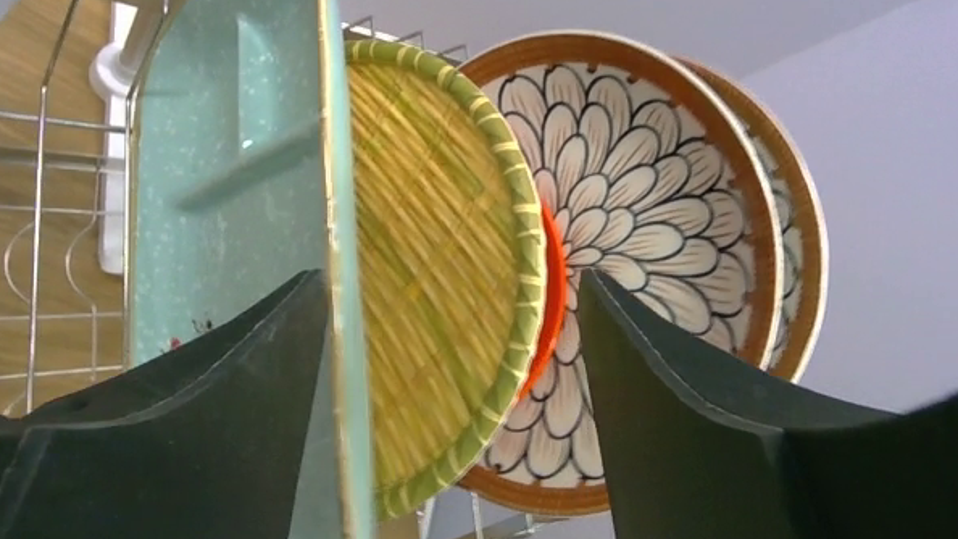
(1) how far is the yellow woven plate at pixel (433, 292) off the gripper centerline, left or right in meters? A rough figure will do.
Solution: Left: 0.01 meters.
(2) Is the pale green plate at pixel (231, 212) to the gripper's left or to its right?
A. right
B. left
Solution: B
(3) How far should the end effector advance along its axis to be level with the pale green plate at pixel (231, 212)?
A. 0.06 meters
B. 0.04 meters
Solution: A
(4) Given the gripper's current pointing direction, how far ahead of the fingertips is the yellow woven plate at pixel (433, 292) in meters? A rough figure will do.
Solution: 0.04 meters.
